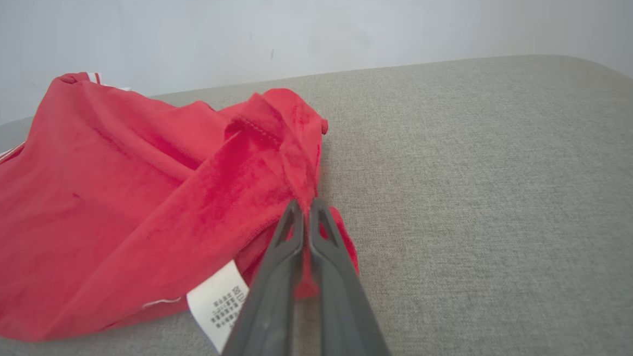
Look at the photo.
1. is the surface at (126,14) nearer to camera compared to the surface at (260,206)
no
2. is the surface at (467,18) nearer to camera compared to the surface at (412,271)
no
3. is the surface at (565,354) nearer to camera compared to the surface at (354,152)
yes
